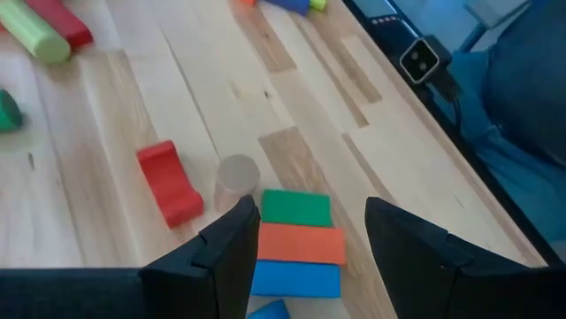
**Which is nearer the left edge of the frame, the red arch or the blue bar?**
The red arch.

**For a vector drawn from the blue bar to the red arch in image coordinates, does its horizontal component point right or left?**
Left.

